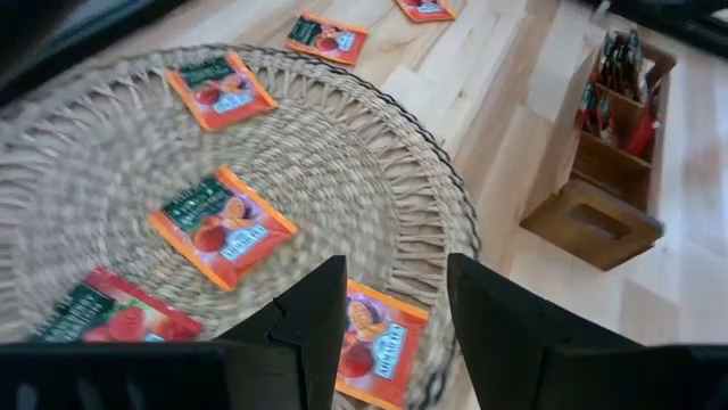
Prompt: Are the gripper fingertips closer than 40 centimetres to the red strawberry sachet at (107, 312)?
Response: Yep

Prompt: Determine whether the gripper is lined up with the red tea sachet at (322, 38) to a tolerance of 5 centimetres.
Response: Nope

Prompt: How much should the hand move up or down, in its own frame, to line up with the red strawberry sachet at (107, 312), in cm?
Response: Down 7.1 centimetres.

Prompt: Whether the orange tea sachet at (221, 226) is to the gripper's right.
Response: Nope

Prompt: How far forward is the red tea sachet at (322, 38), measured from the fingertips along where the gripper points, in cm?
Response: Approx. 32.7 centimetres.

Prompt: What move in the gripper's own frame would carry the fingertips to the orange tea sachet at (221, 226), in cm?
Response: Left 10.7 centimetres, then down 3.9 centimetres, then forward 12.9 centimetres.

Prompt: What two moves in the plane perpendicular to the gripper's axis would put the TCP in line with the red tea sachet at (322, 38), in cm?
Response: Left 5.7 centimetres, then up 9.2 centimetres.

